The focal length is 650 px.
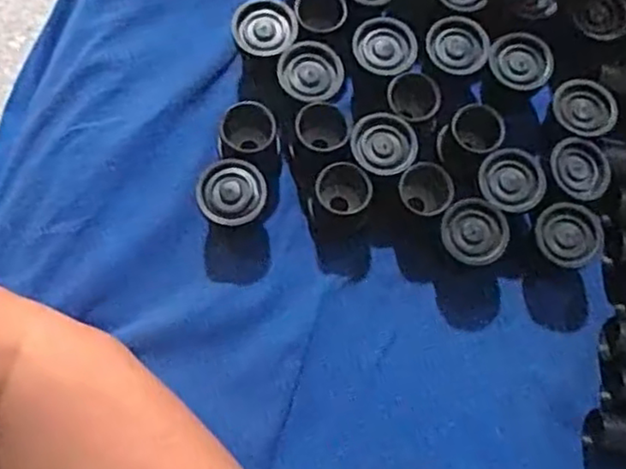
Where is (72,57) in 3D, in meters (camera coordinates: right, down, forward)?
(-0.145, -0.105, 0.403)

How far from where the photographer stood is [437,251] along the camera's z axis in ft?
1.213

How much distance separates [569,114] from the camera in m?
0.370

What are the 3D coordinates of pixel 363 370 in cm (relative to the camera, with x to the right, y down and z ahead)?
(2.7, 7.4, 34.7)

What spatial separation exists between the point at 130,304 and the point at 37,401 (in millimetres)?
92

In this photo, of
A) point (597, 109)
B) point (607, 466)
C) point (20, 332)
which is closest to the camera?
point (20, 332)

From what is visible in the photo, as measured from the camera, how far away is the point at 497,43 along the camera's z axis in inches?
14.98

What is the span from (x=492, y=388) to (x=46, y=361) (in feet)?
0.742

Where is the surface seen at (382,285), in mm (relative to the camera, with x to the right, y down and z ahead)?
(39, 29, 363)

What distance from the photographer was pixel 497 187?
0.353m

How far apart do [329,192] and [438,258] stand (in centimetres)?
7.2

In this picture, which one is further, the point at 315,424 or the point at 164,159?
the point at 164,159

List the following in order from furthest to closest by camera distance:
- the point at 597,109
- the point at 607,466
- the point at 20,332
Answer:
1. the point at 597,109
2. the point at 607,466
3. the point at 20,332

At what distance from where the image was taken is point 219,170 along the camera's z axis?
34.5 centimetres

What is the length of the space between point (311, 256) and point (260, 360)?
0.065m

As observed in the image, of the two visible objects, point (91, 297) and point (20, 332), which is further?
point (91, 297)

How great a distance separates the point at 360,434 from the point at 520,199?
0.151 metres

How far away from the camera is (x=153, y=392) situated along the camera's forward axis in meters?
0.282

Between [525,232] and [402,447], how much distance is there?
13.8 cm

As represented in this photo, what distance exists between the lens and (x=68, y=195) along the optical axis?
1.202ft

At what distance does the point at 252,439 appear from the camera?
1.068ft

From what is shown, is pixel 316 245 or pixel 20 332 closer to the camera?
pixel 20 332

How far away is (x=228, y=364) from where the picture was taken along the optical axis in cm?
33.8
